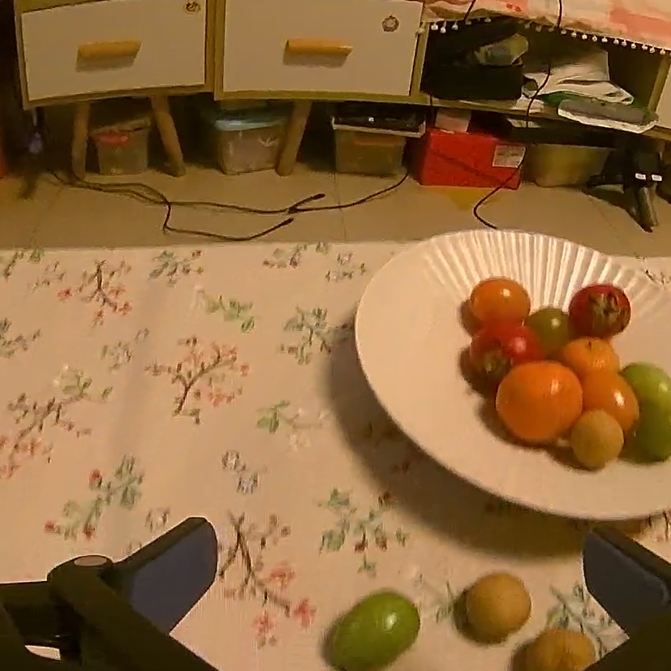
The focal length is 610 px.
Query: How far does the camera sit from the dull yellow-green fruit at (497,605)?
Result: 22.6 centimeters
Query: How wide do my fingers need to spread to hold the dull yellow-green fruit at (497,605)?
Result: 2.8 centimeters
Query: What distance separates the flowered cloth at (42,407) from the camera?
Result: 27.9 centimeters
